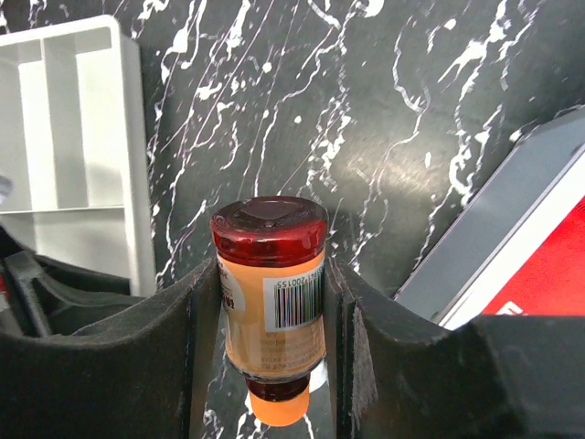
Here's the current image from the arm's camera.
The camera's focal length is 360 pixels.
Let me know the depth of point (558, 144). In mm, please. 170
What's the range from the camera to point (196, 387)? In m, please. 0.101
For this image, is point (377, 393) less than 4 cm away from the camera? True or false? false
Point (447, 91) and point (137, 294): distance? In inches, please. 11.2
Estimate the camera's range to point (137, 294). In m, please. 0.294
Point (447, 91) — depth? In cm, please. 25.4
